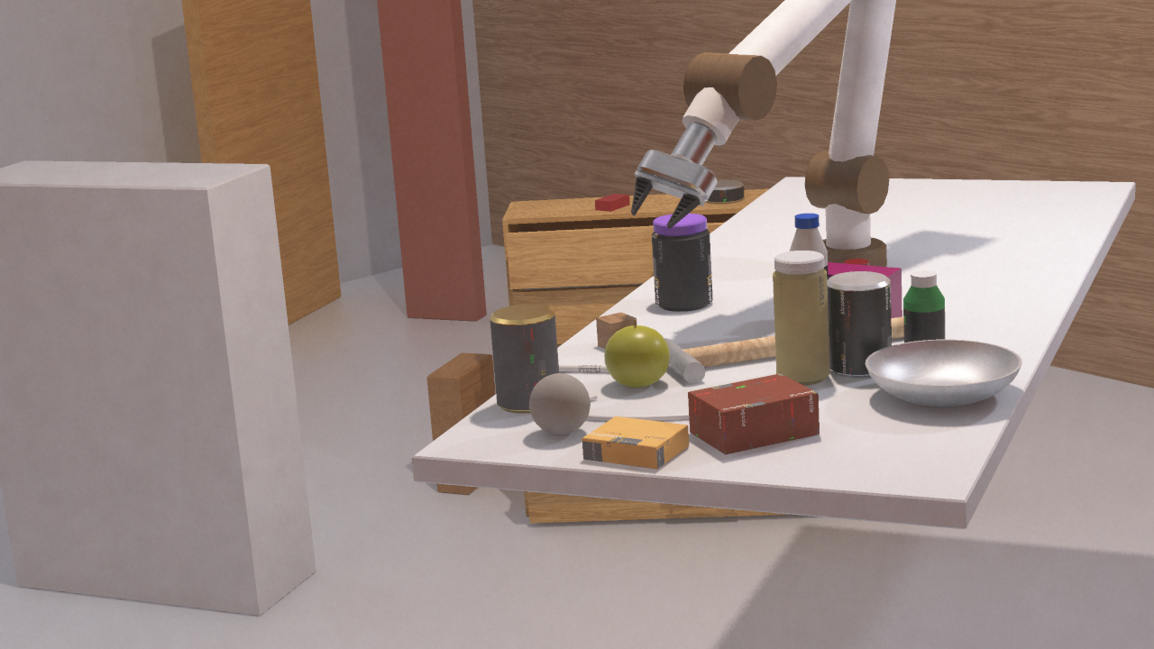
In this image, is the ball narrower than 0.05 metres? True or false?

false

How long is the box at (x=636, y=442), measured along its longest visible side? Answer in meters.

Around 0.11 metres, longest side.

Check whether the width of the can at (x=522, y=352) is under 0.1 metres. True or false?

true

